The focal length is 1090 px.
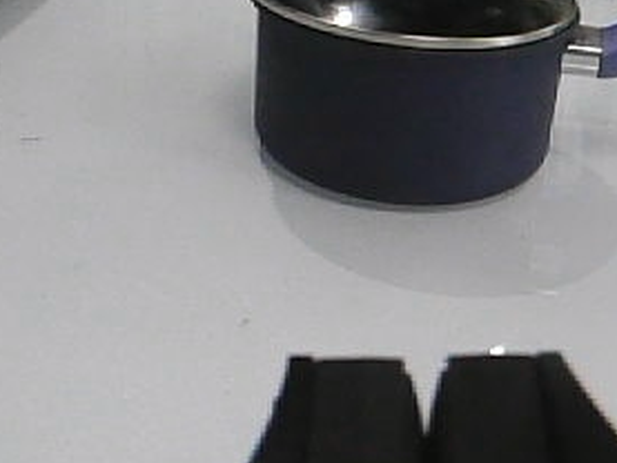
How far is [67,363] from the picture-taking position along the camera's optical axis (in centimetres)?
42.6

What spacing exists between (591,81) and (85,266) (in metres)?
0.38

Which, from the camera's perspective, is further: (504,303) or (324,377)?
(504,303)

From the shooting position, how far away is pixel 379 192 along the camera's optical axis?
54.4cm

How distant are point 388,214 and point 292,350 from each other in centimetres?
12.2

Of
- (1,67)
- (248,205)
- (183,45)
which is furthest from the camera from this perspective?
(183,45)

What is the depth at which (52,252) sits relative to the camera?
1.613 ft

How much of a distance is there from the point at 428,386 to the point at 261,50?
0.22 meters

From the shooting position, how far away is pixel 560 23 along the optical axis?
1.757ft

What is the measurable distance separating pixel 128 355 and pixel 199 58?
309 mm

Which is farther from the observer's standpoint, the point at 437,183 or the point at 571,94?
the point at 571,94

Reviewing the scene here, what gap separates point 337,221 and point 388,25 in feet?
0.32

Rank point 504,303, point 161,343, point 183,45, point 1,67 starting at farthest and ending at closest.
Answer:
point 183,45 > point 1,67 > point 504,303 > point 161,343

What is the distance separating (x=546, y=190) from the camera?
57.4 cm

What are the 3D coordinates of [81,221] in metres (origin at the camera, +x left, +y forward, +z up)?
(0.103, 0.516, 0.005)

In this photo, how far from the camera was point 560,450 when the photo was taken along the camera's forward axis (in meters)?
0.09

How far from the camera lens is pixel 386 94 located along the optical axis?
512mm

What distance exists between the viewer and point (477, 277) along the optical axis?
1.629ft

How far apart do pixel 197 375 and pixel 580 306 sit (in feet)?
0.56

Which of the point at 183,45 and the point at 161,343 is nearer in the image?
the point at 161,343

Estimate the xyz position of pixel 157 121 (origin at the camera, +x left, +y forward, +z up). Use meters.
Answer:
(0.084, 0.615, 0.061)

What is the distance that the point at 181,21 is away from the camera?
2.483ft

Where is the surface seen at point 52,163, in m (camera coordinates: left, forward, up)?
(0.128, 0.564, 0.035)
